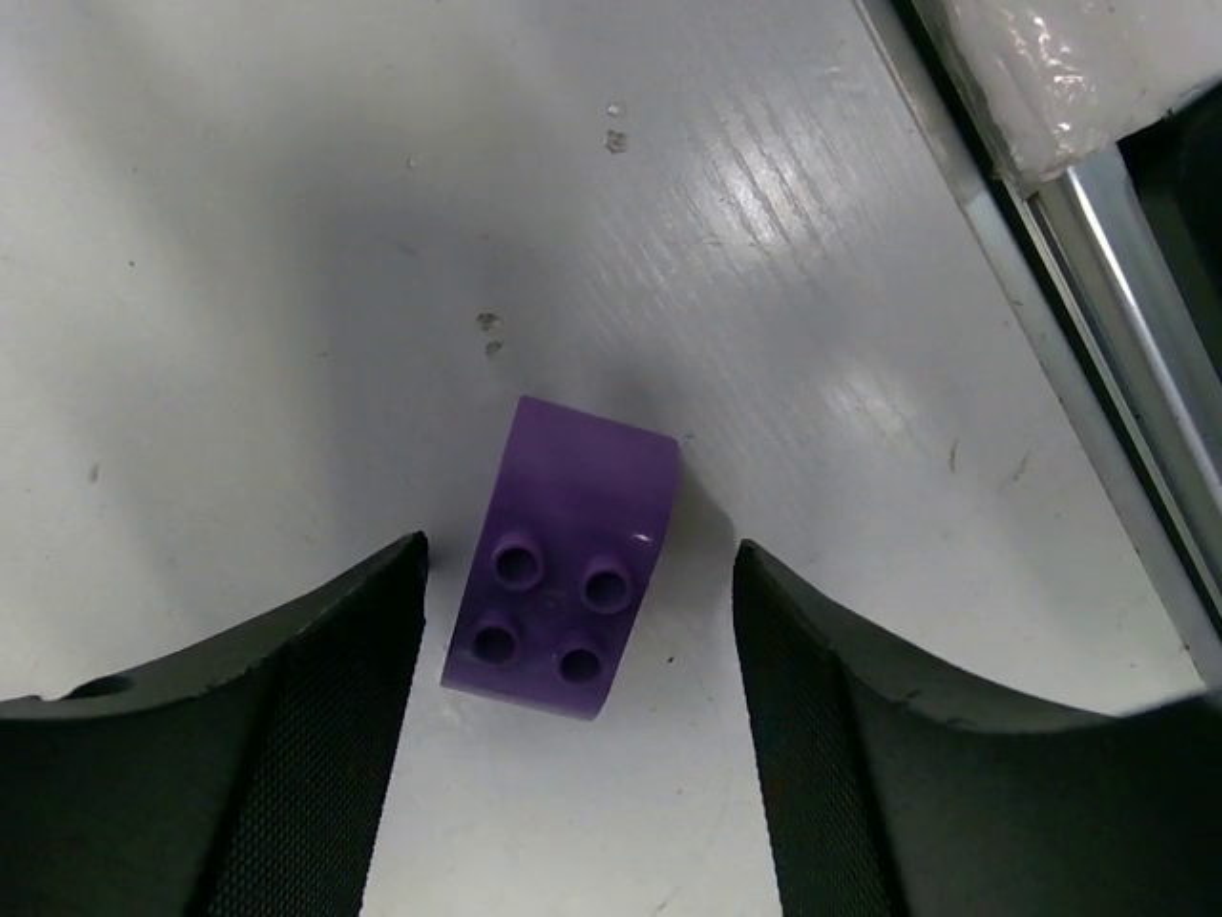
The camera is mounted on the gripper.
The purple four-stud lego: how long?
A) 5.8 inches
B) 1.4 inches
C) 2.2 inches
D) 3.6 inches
C
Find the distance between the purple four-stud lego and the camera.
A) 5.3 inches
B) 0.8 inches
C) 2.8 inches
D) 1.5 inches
A
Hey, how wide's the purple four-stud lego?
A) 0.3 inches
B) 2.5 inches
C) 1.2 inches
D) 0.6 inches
C
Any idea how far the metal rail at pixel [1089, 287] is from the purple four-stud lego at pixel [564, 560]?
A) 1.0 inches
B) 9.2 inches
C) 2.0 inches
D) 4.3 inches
D
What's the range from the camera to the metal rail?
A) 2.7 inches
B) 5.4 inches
B
